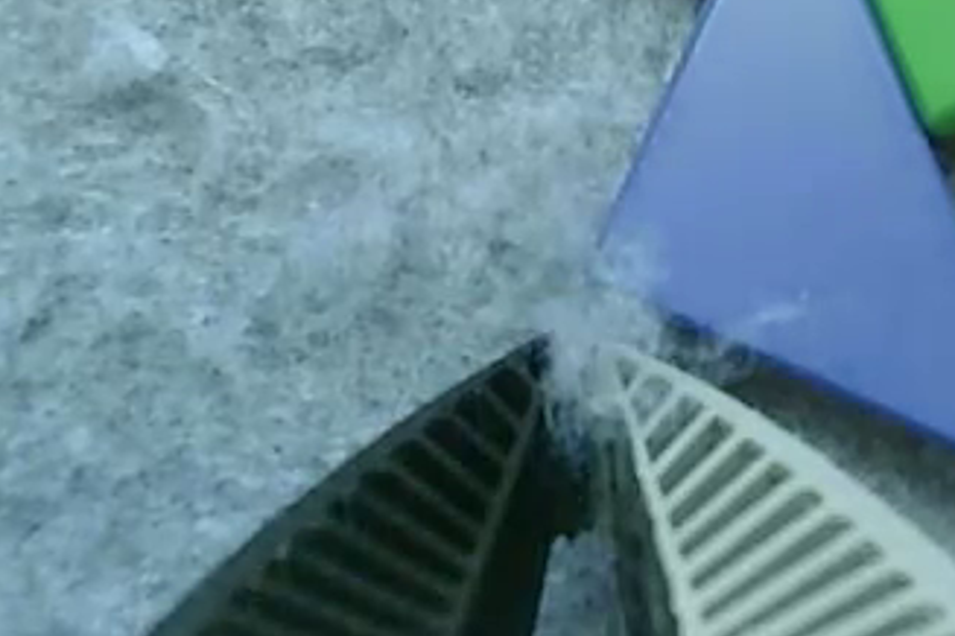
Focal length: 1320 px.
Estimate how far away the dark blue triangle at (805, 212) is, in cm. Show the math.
True size ≈ 3.0 cm
Endpoints: (631, 287), (934, 157)
Apparent size = √((934 − 631)² + (287 − 157)²) = 330 px
Distance from the camera = focal length × true size ÷ apparent size = 1320 × 3.0 ÷ 330 = 12.0 cm
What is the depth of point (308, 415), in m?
0.134
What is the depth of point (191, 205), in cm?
13.6
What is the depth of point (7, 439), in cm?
13.6
